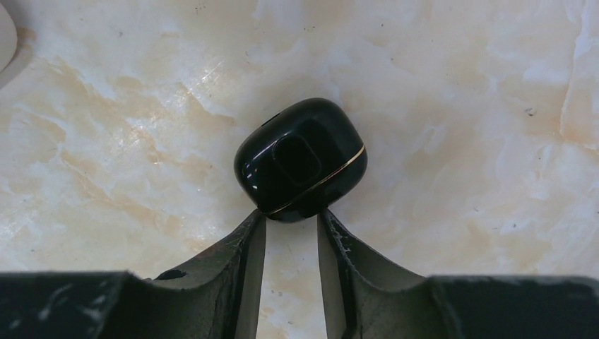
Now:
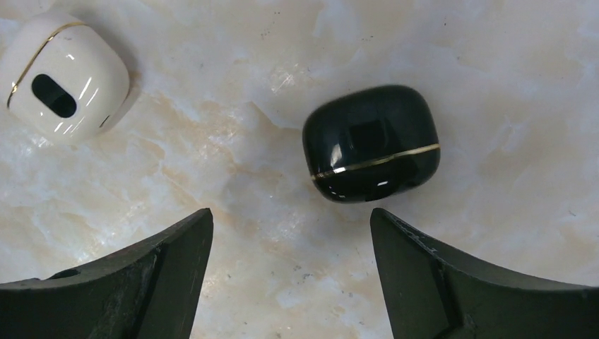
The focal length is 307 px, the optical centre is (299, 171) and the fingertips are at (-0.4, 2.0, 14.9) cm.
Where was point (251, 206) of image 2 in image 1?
[175, 200]
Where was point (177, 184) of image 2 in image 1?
[82, 173]
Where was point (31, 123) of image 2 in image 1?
out of view
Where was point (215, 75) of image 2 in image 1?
[137, 47]
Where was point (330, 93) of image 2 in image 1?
[268, 80]
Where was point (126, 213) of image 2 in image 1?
[6, 208]
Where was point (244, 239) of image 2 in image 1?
[165, 238]
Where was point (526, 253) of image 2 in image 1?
[439, 245]
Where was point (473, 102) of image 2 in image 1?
[403, 103]
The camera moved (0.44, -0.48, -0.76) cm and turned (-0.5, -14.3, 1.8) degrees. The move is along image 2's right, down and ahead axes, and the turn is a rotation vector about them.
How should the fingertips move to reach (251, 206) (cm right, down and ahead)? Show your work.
Match in image 1: (175, 200)
Lens distortion: small
With the camera's turn undone = (175, 200) rotated by (0.5, 14.3, -1.8) degrees = (258, 198)
Shift in y = 198 − 206 = -8 px, too small to triangulate
Estimated depth ≈ 16.1 cm
Right of the camera = (x − centre x) × depth / focal length = (251 − 299) × 16.1 / 307 = -2.5 cm
Down from the camera = (y − centre y) × depth / focal length = (206 − 171) × 16.1 / 307 = 1.8 cm
Offset = (right, down, depth) − fingertips = (-2.5, 1.8, 16.1) − (-0.4, 2.0, 14.9) = (-2.1, -0.2, 1.2) cm
Would the fingertips close on that exact spot? maybe
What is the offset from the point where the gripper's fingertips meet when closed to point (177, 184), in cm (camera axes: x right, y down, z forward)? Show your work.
Match in image 1: (82, 173)
Lens distortion: small
With the camera's turn undone = (82, 173) rotated by (0.5, 14.3, -1.8) degrees = (182, 175)
Shift in y = 175 − 184 = -9 px, too small to triangulate
Estimated depth ≈ 16.1 cm
Right of the camera = (x − centre x) × depth / focal length = (177 − 299) × 16.1 / 307 = -6.4 cm
Down from the camera = (y − centre y) × depth / focal length = (184 − 171) × 16.1 / 307 = 0.7 cm
Offset = (right, down, depth) − fingertips = (-6.4, 0.7, 16.1) − (-0.4, 2.0, 14.9) = (-6.0, -1.3, 1.2) cm
Would the fingertips close on that exact spot? no
